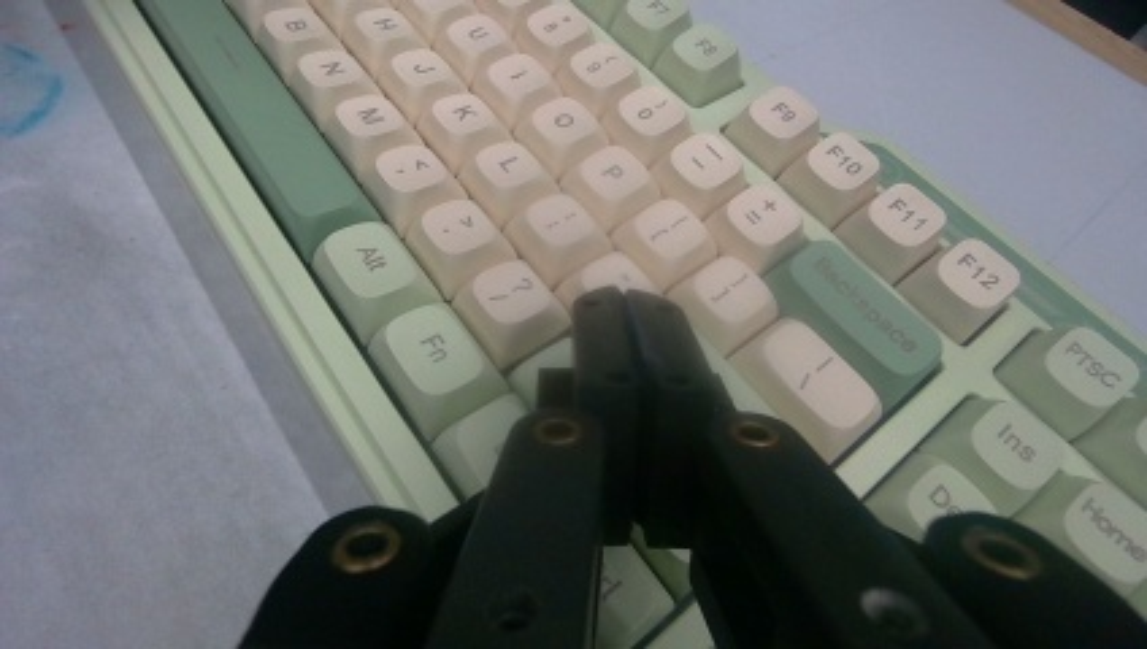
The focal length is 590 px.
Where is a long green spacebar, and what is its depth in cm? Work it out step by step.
Position in the image: (312, 196)
Edges: (222, 132), (288, 89)
Apparent size = √((288 − 222)² + (132 − 89)²) = 79 px
Physical size ≈ 1.7 cm
Distance from the camera = focal length × physical size / apparent size = 590 × 1.7 / 79 = 12.7 cm
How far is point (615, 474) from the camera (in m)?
0.075
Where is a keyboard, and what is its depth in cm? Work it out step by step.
Position in the image: (461, 158)
Edges: (206, 212), (1134, 338)
Apparent size = √((1134 − 206)² + (338 − 212)²) = 937 px
Physical size ≈ 20.7 cm
Distance from the camera = focal length × physical size / apparent size = 590 × 20.7 / 937 = 13.0 cm
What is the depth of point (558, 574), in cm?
5.1
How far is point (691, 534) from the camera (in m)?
0.075
